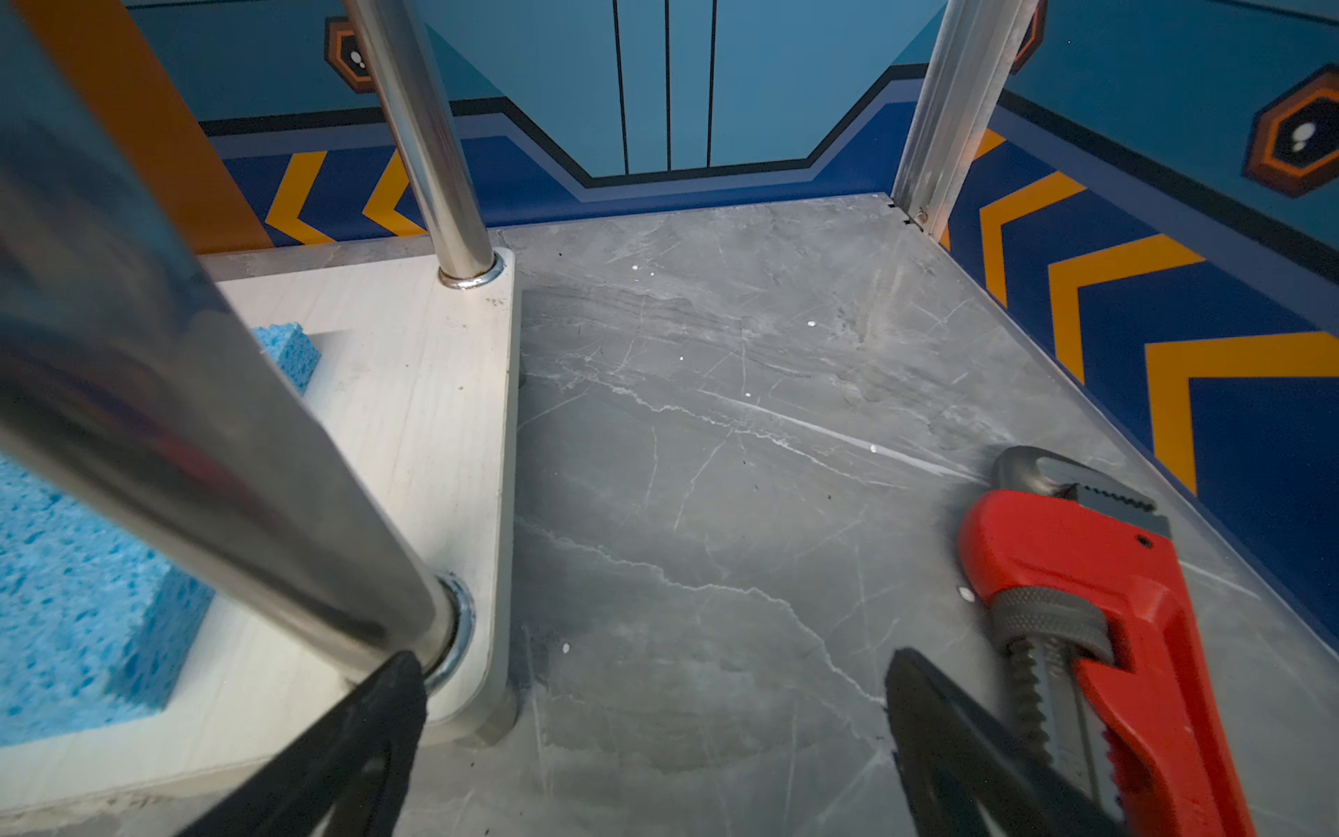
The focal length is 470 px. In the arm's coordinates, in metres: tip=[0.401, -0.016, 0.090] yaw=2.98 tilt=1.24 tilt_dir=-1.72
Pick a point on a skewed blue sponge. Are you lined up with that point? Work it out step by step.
Skewed blue sponge: pixel (104, 608)
Spot straight below the gripper: (667, 763)
Offset right in the picture ≈ -0.131 m
Offset up in the picture ≈ 0.015 m
Picture right, in the arm's axes = (cos(yaw), sin(yaw)) = (cos(2.98), sin(2.98)) = (-0.987, 0.161)
Picture up, in the arm's axes = (-sin(yaw), cos(yaw)) = (-0.161, -0.987)
Move = offset right × picture right + offset up × picture up = -0.131 × (-0.987, 0.161) + 0.015 × (-0.161, -0.987) = (0.127, -0.036) m
Goal = tip + move = (0.401, -0.016) + (0.127, -0.036) = (0.528, -0.052) m
Distance to move = √(0.127² + (-0.036)²) = 0.132 m
Lined up (within 0.02 m)? 0.132 ≥ 0.02, so no
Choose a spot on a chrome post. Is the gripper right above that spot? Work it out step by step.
Chrome post: pixel (392, 42)
Spot straight below the gripper: (667, 763)
Offset right in the picture ≈ -0.086 m
Offset up in the picture ≈ 0.160 m
Picture right, in the arm's axes = (cos(yaw), sin(yaw)) = (cos(2.98), sin(2.98)) = (-0.987, 0.161)
Picture up, in the arm's axes = (-sin(yaw), cos(yaw)) = (-0.161, -0.987)
Move = offset right × picture right + offset up × picture up = -0.086 × (-0.987, 0.161) + 0.160 × (-0.161, -0.987) = (0.059, -0.172) m
Goal = tip + move = (0.401, -0.016) + (0.059, -0.172) = (0.460, -0.188) m
Distance to move = √(0.059² + (-0.172)²) = 0.182 m
Lined up (within 0.02 m)? 0.182 ≥ 0.02, so no
